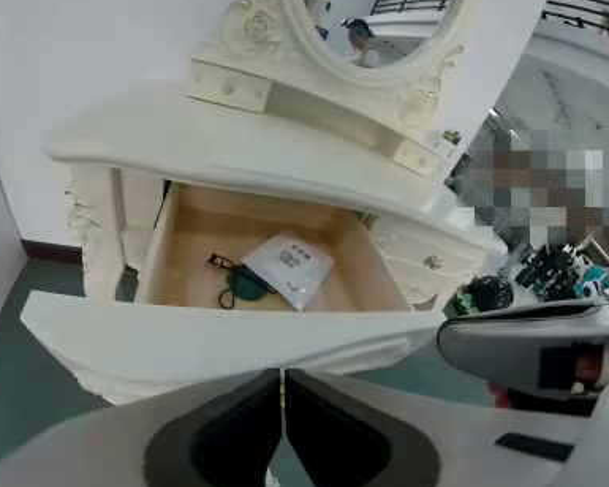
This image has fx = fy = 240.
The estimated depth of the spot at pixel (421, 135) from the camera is 728 millimetres.
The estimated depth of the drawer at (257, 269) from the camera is 320 millimetres.
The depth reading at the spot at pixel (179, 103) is 376 millimetres.
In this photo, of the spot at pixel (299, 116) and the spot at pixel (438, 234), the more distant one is the spot at pixel (299, 116).
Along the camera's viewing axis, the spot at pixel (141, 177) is 276 millimetres out.
